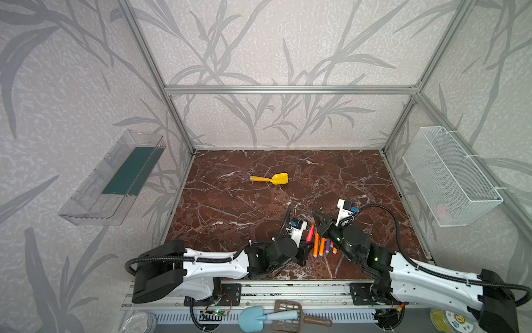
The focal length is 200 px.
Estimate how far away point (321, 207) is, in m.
0.991
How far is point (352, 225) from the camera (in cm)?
58.4
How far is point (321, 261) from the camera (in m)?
0.832
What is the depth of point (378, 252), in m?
0.585
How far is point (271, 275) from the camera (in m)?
0.799
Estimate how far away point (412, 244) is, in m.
0.880
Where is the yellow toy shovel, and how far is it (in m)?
(279, 178), 1.099 m
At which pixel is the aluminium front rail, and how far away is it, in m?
(365, 294), 0.746 m
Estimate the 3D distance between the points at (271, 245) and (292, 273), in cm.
30.5
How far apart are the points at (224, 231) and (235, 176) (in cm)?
30.4
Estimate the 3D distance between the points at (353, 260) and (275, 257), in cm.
23.8
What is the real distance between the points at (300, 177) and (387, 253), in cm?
59.6
